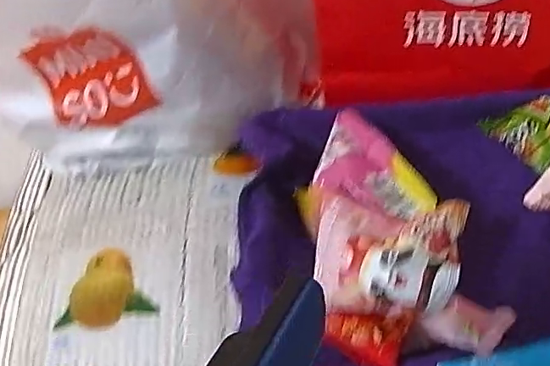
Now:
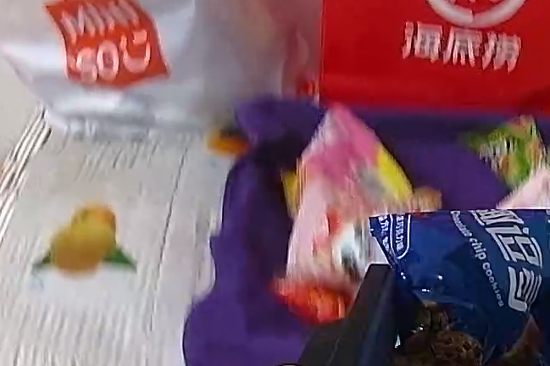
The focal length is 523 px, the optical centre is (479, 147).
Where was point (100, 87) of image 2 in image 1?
[92, 127]
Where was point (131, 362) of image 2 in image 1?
out of view
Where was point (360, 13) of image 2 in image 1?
[355, 9]
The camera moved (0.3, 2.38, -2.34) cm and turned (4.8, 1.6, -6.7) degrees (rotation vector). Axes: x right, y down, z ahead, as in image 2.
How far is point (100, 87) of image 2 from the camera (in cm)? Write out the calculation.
In image 1: (92, 127)
Lens distortion: too large to triangulate
Depth ≈ 32.4 cm
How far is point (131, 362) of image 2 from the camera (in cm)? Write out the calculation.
In image 1: out of view, so can't triangulate
Depth ≈ 24.3 cm
